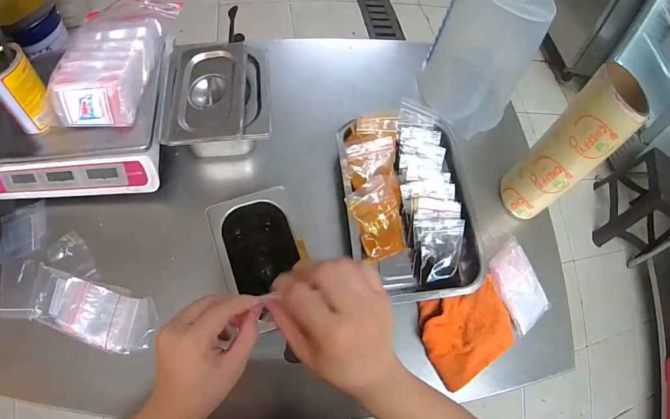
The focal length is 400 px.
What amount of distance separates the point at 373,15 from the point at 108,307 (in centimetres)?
205.1

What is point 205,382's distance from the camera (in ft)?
0.91

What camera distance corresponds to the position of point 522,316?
0.58m

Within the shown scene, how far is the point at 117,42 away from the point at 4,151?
0.26m

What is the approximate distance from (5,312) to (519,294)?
0.81 m

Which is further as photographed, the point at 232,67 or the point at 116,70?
the point at 232,67

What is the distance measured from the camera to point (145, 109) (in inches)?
20.94

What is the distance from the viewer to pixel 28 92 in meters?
0.43

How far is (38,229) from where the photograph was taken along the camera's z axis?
52.7 centimetres

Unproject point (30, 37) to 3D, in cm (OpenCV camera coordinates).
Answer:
(-146.5, -86.9, 142.5)

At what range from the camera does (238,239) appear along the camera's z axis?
550 millimetres

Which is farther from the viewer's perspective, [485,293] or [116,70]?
[485,293]

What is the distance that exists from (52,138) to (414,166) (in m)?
0.57

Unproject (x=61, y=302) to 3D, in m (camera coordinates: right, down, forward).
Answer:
(-0.395, 0.146, 0.480)

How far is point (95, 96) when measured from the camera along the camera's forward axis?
0.46 m

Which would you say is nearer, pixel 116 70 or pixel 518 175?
pixel 116 70

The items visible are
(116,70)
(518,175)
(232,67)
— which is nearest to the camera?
(116,70)

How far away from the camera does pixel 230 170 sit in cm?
65.3

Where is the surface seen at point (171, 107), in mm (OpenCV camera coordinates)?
(-236, -152, 542)

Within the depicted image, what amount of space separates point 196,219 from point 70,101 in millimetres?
266

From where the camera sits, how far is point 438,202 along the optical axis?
602 mm

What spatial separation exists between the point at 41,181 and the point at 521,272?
786 mm

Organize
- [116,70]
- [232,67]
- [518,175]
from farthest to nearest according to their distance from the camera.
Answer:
[518,175] → [232,67] → [116,70]
